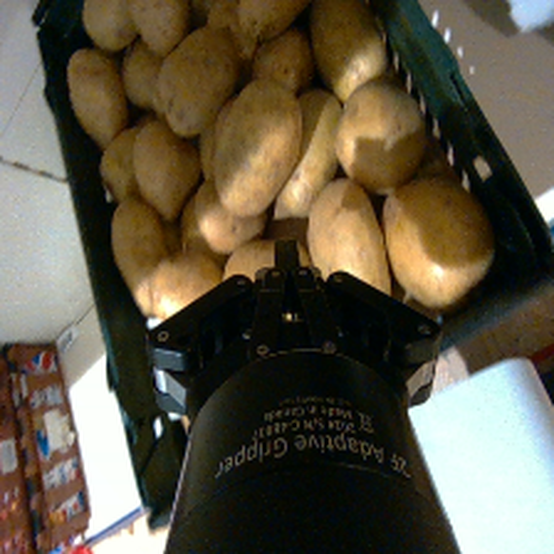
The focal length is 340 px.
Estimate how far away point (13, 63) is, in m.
0.513
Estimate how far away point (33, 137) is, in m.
0.605
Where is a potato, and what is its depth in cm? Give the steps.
Position in the image: (345, 233)
Opposite edges: (309, 245), (380, 233)
Span in the image = √((380 - 309)² + (245 - 233)²) = 72 px
True span ≈ 5.7 cm
Distance from the camera = focal length · true span / span in the image = 340 · 5.7 / 72 = 26.9 cm
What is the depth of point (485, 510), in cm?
27.8
